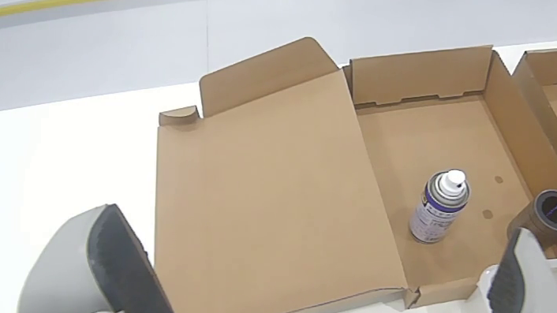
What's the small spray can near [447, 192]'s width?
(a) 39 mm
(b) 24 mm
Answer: a
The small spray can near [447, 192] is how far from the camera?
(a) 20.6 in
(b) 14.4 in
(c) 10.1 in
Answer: b
